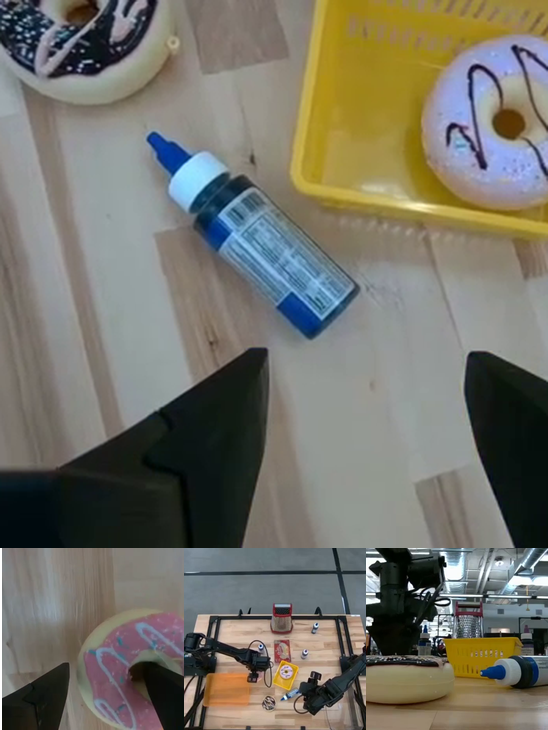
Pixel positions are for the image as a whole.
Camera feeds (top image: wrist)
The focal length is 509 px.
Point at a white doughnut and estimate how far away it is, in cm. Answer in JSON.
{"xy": [514, 119], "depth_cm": 24.5}
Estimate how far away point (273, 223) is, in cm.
22.3
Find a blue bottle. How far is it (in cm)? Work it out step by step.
Position in the image: (254, 235)
Edge pixels: (149, 133), (336, 316)
Apparent span = sqrt((336 - 149)**2 + (316 - 133)**2) = 262 px
True span ~ 12.1 cm
Depth = focal length * true span / apparent span = 509 * 12.1 / 262 = 23.5 cm
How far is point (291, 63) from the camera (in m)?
0.267
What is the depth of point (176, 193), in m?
0.229
